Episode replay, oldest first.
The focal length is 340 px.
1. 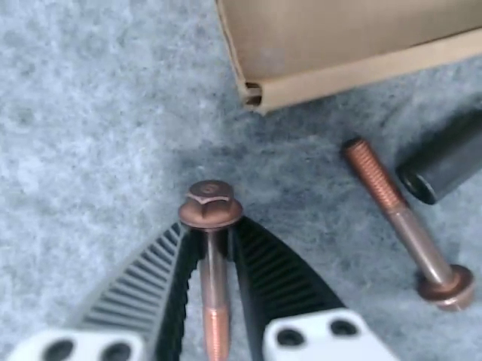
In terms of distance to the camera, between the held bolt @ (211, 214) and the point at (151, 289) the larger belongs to the held bolt @ (211, 214).
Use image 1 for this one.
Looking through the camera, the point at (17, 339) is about 14.9 centimetres away.
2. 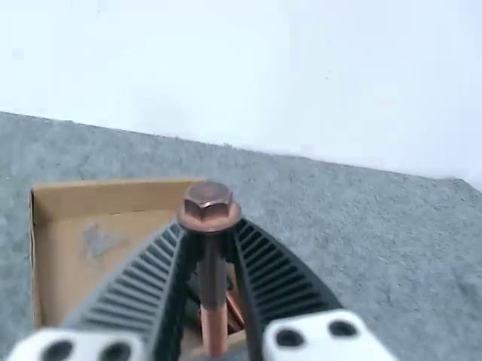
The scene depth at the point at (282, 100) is 46.6 centimetres.
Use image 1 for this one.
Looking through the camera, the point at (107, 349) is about 7.0 centimetres away.
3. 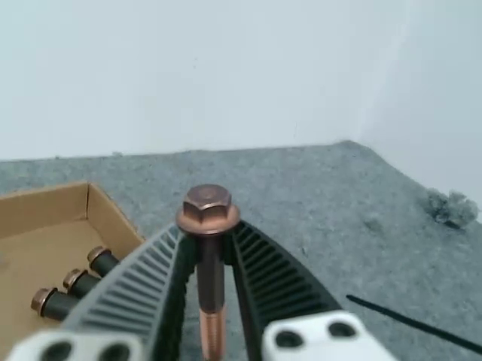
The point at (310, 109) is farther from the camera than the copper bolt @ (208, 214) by 46.3 centimetres.
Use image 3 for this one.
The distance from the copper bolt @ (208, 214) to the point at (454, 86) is 56.0 centimetres.
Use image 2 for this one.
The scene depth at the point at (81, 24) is 36.4 centimetres.
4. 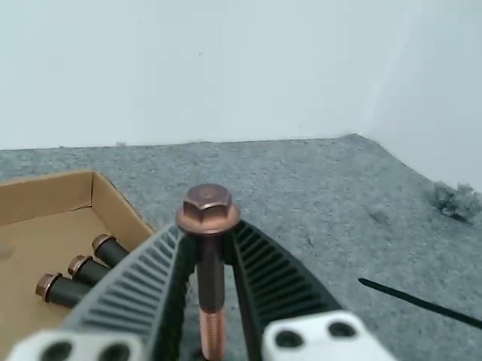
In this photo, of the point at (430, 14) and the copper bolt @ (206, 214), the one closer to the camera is the copper bolt @ (206, 214).
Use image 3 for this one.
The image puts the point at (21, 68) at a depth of 34.1 centimetres.
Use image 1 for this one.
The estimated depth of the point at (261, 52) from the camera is 12.3 centimetres.
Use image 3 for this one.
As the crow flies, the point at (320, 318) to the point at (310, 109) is 53.3 centimetres.
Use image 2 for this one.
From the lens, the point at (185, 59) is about 40.8 centimetres away.
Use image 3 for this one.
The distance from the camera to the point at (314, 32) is 49.1 centimetres.
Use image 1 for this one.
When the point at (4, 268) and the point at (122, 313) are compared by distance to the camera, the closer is the point at (122, 313).
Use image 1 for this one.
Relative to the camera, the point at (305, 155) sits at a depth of 13.5 centimetres.
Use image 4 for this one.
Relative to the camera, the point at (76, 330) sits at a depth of 7.7 centimetres.
